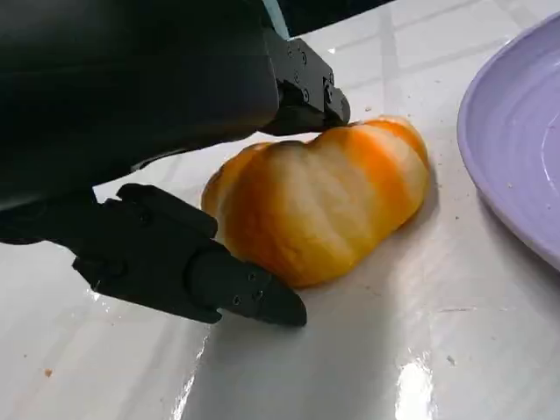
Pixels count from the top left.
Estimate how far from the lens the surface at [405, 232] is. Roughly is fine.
Roughly 144 millimeters.
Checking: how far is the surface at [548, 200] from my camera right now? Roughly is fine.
I'd say 119 millimeters.
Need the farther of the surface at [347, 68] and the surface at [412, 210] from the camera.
I'd go with the surface at [347, 68].
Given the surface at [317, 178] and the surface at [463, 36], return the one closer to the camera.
The surface at [317, 178], it seems.
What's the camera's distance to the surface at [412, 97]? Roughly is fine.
216 millimeters from the camera.
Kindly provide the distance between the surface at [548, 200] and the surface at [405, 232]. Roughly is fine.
The distance is about 51 millimeters.
